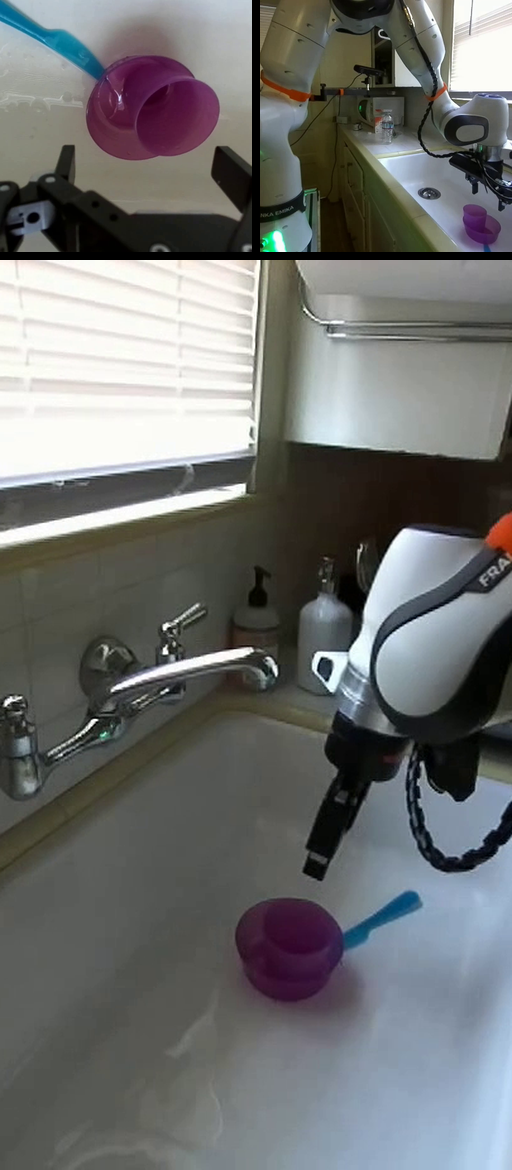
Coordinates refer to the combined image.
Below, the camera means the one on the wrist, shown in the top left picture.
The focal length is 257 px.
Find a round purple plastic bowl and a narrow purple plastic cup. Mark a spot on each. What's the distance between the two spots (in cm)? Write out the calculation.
Round purple plastic bowl: at (110, 123), depth ≈ 31.5 cm
Narrow purple plastic cup: at (176, 115), depth ≈ 28.8 cm
Difference in the image plane ≈ 7.3 cm
Depth difference = 31.5 − 28.8 = 2.7 cm
Total distance = √(difference in the image plane² + depth difference²) = √(7.3² + 2.7²) = 7.8 cm
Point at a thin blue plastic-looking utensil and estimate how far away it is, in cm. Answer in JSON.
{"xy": [58, 41], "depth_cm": 26.6}
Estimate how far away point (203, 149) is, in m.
0.352
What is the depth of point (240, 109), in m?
0.323
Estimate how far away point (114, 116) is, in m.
0.315
